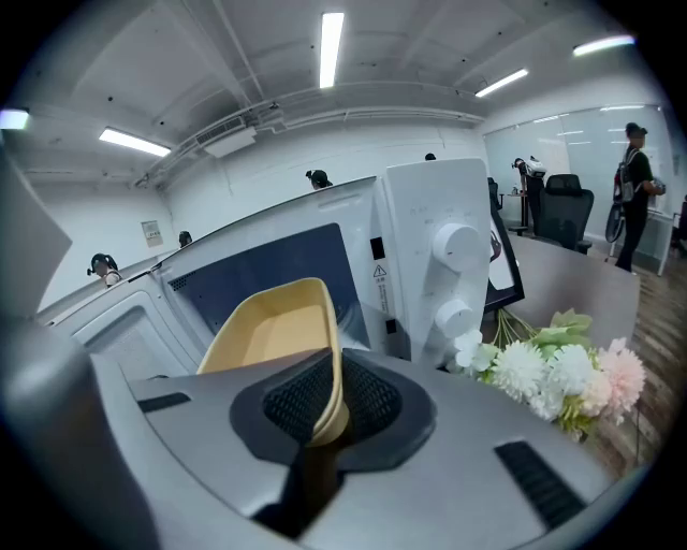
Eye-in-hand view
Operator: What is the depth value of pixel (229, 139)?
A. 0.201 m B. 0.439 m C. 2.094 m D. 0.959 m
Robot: C
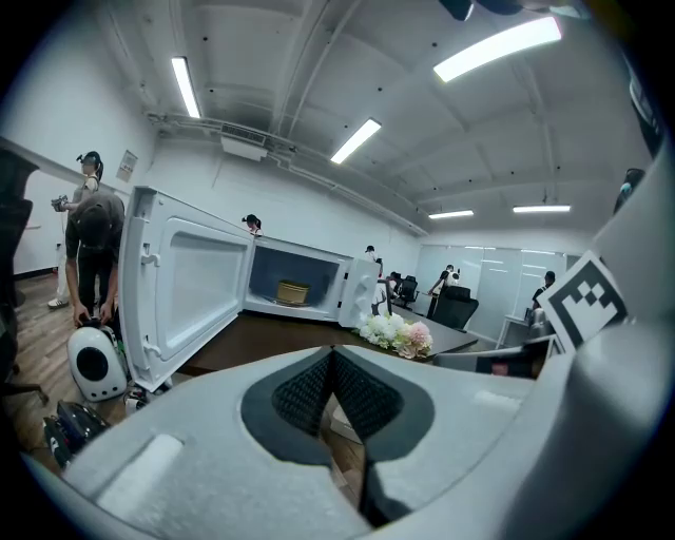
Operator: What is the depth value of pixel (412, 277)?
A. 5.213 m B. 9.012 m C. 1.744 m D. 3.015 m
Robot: A
